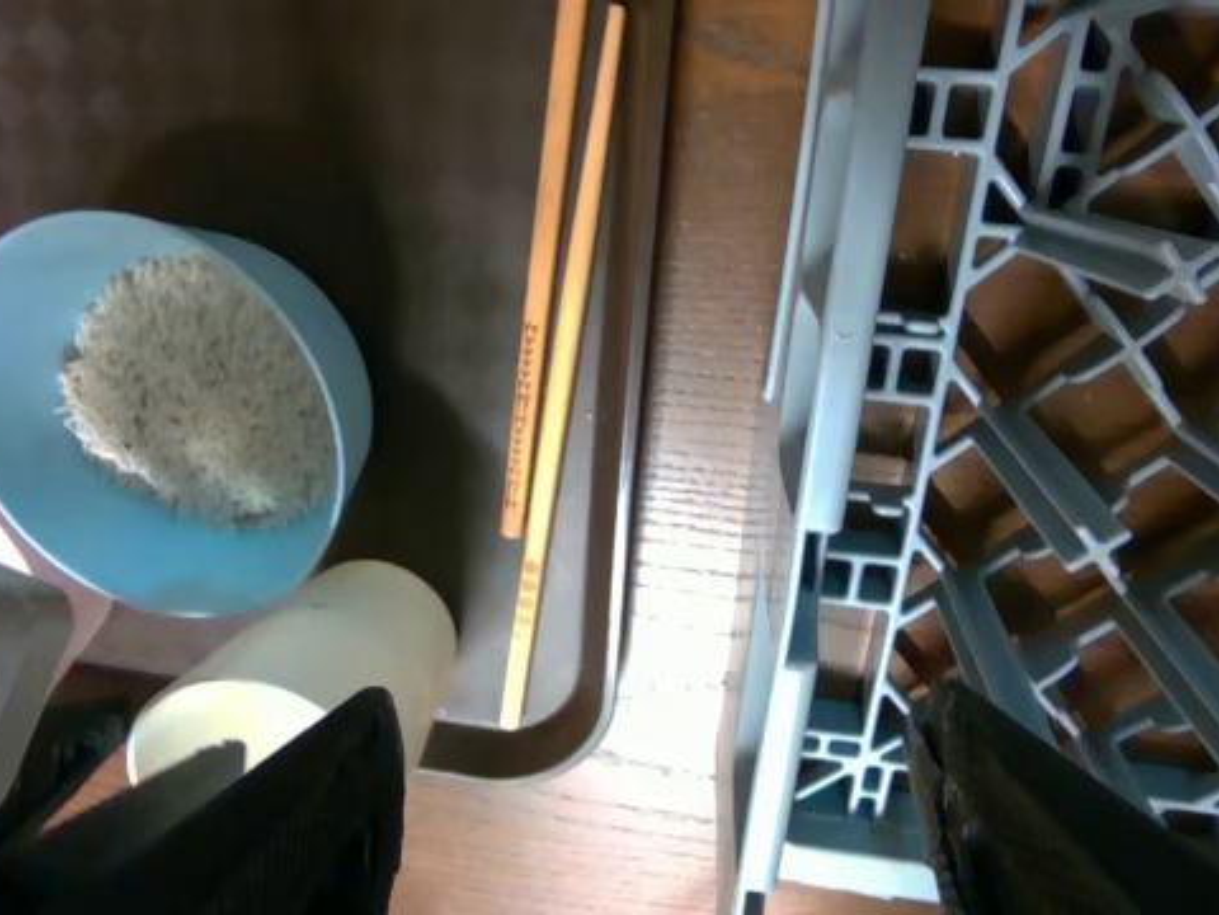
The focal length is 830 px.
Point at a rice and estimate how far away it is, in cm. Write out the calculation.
Pixel: (186, 377)
Opposite edges: (94, 305), (318, 504)
Apparent span = √((318 − 94)² + (504 − 305)²) = 300 px
Actual span ≈ 9.1 cm
Depth = focal length × actual span / apparent span = 830 × 9.1 / 300 = 25.2 cm
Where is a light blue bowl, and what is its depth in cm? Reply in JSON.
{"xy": [176, 568], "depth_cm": 26.3}
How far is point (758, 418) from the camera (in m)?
0.253
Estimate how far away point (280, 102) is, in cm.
23.9
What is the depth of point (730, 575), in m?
0.277
